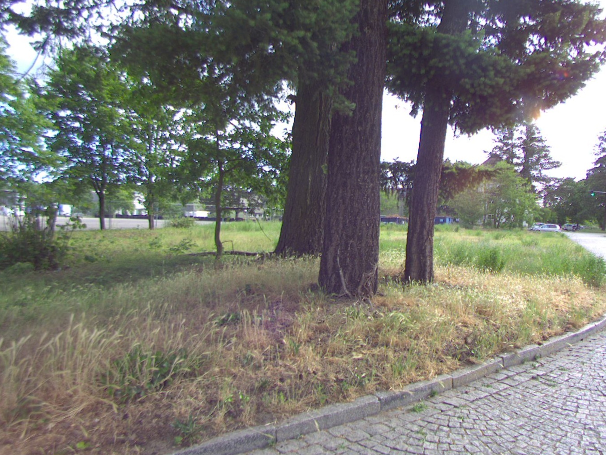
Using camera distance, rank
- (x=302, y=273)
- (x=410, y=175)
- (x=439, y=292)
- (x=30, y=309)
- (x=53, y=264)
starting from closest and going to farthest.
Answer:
(x=30, y=309) < (x=439, y=292) < (x=302, y=273) < (x=410, y=175) < (x=53, y=264)

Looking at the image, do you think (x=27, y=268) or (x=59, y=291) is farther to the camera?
(x=27, y=268)

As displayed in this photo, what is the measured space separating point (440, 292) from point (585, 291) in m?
3.98

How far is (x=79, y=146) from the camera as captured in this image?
25902mm

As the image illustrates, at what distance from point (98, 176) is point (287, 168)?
16.9 meters

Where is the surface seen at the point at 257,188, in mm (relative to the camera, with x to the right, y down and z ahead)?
(-1148, -945, 11485)

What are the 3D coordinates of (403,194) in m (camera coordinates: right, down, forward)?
(1.90, -0.59, 8.21)

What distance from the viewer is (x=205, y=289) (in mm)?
5880

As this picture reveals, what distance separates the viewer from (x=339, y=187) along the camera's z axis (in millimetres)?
5475

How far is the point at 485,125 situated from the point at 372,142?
258 cm

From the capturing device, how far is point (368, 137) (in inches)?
210

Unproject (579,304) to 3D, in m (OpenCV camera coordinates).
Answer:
(4.60, 1.23, 7.08)

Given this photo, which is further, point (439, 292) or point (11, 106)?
point (11, 106)

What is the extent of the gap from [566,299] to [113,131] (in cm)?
2116

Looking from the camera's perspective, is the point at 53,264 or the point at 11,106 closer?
the point at 53,264

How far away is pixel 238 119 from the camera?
437cm

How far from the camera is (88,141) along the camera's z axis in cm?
2309

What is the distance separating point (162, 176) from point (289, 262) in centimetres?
396

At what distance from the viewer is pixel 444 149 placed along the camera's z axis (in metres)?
7.06

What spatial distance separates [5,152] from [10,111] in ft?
5.30

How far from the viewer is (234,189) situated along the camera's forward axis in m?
12.4

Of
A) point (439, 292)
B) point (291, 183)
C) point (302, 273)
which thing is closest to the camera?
point (439, 292)

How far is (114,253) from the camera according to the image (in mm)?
11778
